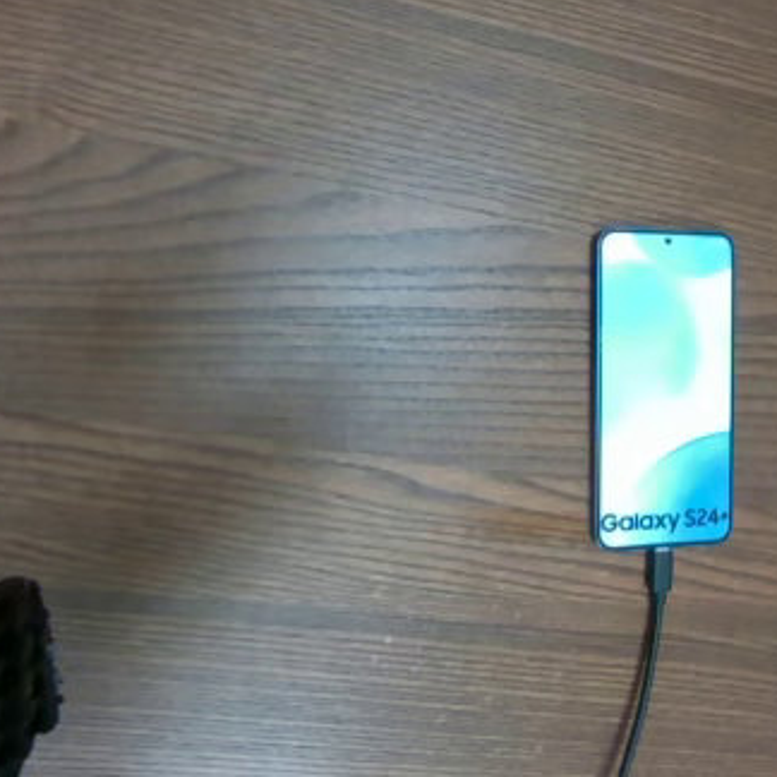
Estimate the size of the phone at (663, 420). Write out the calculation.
Actual span ≈ 15.7 cm
Edge pixels: (663, 231), (663, 545)
Apparent span = 545 - 231 = 314 px
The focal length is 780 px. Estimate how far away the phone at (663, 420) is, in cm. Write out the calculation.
Depth = focal length × actual span / apparent span = 780 × 15.7 / 314 = 39.0 cm
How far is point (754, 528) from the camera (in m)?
0.411
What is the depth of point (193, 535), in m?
0.345
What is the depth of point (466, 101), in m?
0.371
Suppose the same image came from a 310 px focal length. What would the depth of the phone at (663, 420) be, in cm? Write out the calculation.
Depth = focal length × actual span / apparent span = 310 × 15.7 / 314 = 15.5 cm
